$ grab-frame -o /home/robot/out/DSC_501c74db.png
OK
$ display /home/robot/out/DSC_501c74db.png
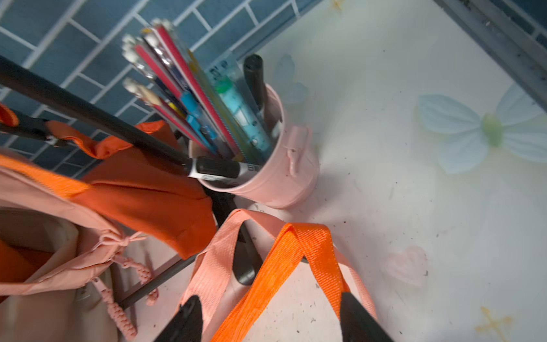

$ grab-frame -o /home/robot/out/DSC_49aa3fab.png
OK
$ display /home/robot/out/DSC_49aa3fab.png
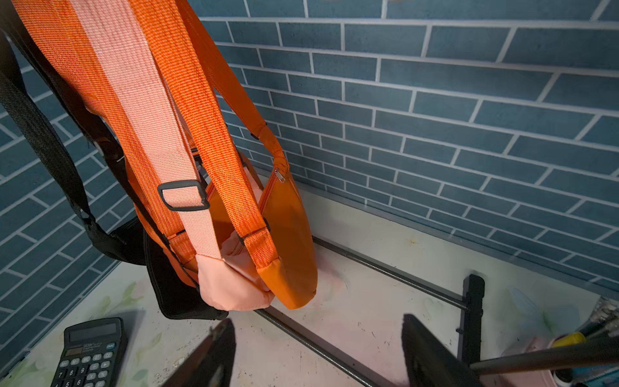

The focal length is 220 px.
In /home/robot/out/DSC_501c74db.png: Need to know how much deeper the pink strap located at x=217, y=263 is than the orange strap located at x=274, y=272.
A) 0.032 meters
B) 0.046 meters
A
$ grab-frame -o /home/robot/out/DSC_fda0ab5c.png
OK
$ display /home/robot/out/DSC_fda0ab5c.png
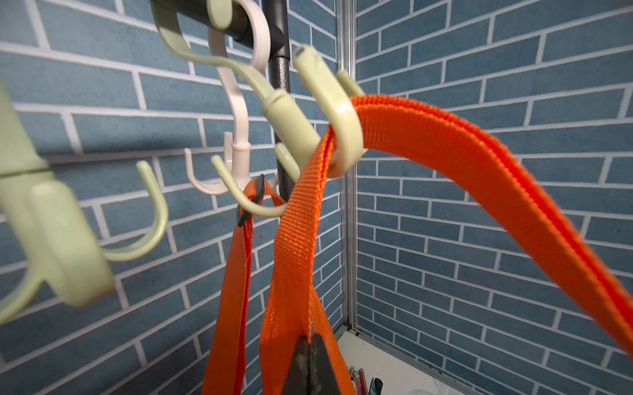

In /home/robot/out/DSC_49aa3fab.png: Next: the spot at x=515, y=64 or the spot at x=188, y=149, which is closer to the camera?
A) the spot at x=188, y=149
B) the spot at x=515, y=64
A
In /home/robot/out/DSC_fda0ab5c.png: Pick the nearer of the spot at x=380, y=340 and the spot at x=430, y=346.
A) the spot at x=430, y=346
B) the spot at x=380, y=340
A
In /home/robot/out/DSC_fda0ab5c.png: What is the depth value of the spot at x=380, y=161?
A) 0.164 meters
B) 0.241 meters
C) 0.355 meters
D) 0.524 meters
D
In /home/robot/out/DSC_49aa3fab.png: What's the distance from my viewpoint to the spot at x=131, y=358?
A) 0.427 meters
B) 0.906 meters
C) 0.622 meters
A
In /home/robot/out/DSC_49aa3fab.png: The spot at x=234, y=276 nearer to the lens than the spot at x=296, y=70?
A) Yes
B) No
A
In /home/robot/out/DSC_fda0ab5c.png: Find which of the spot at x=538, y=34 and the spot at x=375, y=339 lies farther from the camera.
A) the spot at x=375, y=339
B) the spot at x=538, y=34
A
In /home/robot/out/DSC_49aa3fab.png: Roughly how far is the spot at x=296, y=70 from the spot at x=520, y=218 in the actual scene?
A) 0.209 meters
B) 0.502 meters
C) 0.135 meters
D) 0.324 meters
B
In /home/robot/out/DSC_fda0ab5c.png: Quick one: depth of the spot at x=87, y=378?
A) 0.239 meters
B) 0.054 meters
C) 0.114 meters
A
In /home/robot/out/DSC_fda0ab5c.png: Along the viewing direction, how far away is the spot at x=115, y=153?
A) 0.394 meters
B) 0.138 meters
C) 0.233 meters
C
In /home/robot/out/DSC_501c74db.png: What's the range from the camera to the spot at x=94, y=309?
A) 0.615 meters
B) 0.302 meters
B
